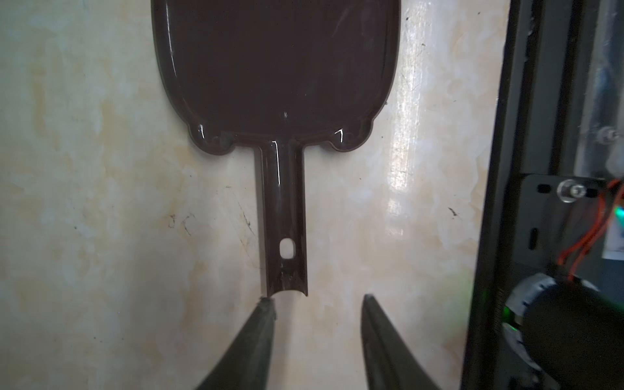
<question>how far apart point (217, 322) and point (536, 351)
Give it in cm. No need to be exact.</question>
<answer>Approximately 21 cm.</answer>
<question>which one closer to camera, point (536, 351) or point (217, 322)?</question>
<answer>Point (536, 351).</answer>
<question>Using depth, how far is point (299, 125) from point (451, 49), in cm? No need to be exact.</question>
<answer>Approximately 13 cm.</answer>
<question>Could you work out the distance between point (520, 22) and point (323, 328), in cm? No need to be exact.</question>
<answer>Approximately 26 cm.</answer>
